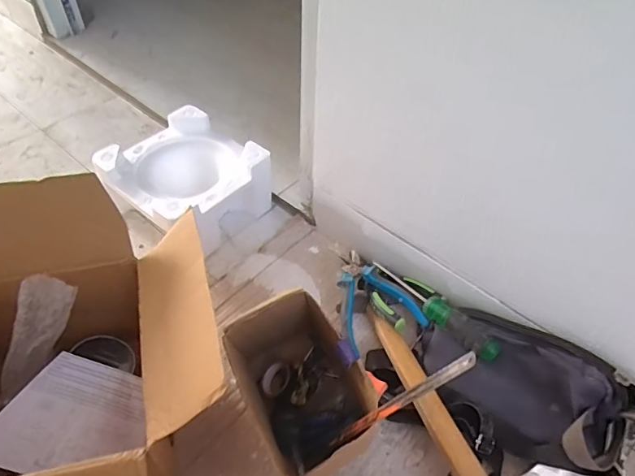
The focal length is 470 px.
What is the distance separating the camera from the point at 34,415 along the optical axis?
500mm

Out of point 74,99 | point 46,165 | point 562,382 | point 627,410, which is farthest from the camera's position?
point 74,99

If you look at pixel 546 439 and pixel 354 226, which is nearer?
pixel 546 439

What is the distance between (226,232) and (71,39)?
695mm

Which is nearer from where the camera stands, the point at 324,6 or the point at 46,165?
the point at 324,6

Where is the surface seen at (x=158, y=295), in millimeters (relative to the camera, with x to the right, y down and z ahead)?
(-159, 57, 465)

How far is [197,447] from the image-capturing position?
0.54 metres

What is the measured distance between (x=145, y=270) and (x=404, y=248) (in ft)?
1.16

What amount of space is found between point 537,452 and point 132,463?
435mm

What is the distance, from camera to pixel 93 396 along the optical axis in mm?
530

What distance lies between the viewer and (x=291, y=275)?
723 mm

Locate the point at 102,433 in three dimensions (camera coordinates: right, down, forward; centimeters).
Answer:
(-23.8, 21.7, 51.7)

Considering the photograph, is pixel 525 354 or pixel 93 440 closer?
pixel 93 440

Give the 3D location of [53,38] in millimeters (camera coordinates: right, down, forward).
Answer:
(-626, -473, 1102)

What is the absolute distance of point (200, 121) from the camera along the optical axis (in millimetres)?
787

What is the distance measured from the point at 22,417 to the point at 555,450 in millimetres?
585

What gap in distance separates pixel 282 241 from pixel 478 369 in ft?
1.15

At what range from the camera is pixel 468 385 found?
0.58 meters

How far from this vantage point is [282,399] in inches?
21.84

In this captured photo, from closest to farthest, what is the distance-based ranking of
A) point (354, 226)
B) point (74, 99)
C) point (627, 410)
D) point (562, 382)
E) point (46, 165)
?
point (627, 410)
point (562, 382)
point (354, 226)
point (46, 165)
point (74, 99)

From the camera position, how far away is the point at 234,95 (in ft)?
3.35

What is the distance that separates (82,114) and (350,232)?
64.7 centimetres

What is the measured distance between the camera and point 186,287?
43.7 cm
